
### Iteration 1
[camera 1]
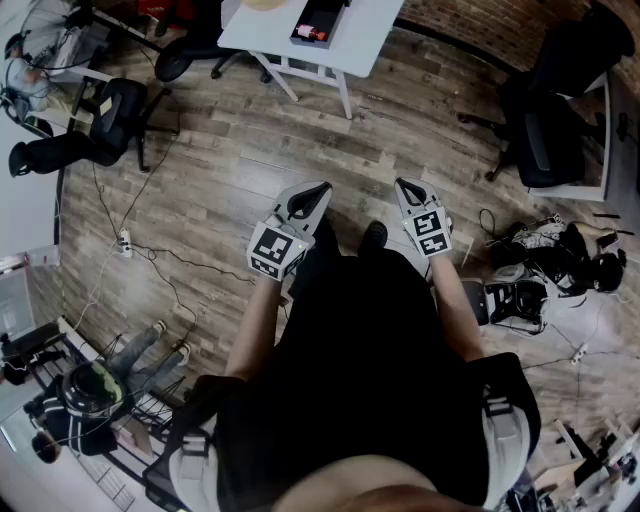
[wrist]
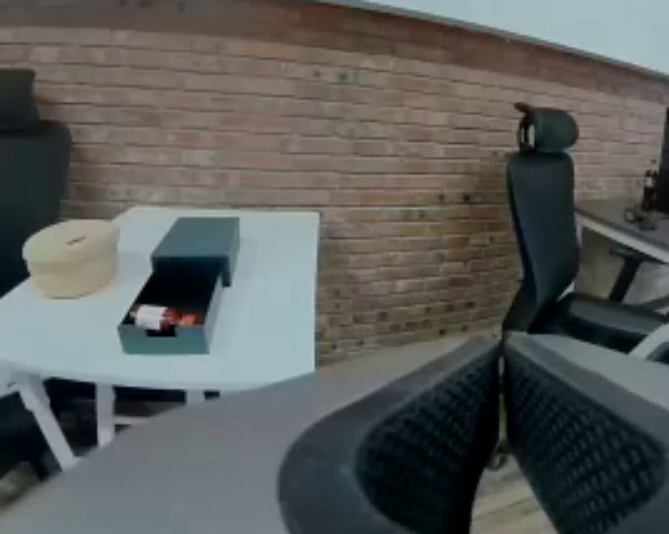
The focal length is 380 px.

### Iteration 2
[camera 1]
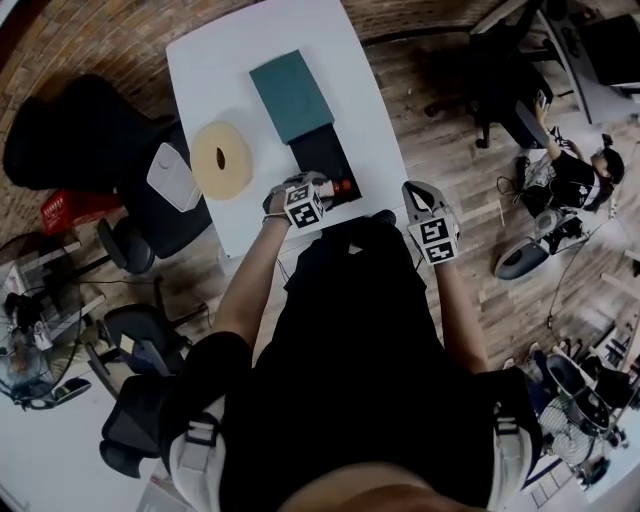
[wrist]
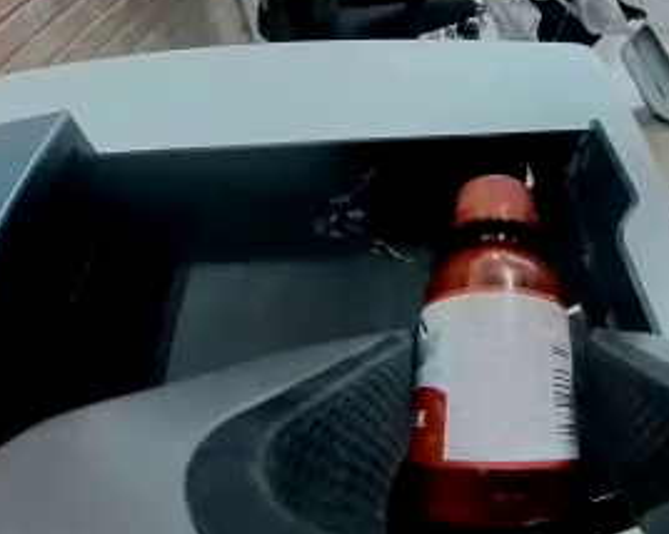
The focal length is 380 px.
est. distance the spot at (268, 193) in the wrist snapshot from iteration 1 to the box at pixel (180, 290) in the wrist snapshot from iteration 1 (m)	0.60
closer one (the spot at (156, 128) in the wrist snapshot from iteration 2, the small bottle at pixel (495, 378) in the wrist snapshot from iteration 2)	small bottle at pixel (495, 378) in the wrist snapshot from iteration 2
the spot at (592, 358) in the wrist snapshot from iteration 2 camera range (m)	0.08
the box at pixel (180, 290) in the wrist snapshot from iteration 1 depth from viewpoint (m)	0.80
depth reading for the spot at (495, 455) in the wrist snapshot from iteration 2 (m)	0.08
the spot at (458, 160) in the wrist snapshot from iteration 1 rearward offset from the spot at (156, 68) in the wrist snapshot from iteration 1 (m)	0.20
